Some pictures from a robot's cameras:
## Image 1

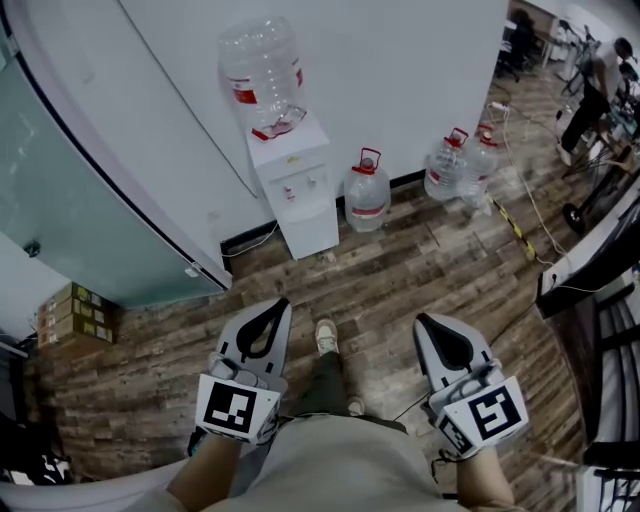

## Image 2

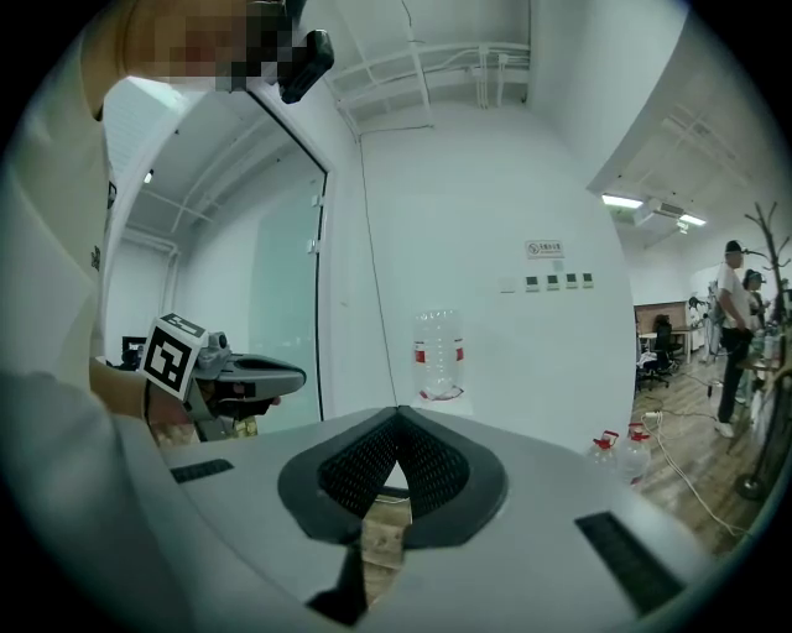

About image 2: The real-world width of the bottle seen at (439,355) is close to 9 in.
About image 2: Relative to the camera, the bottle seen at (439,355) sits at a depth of 33 in.
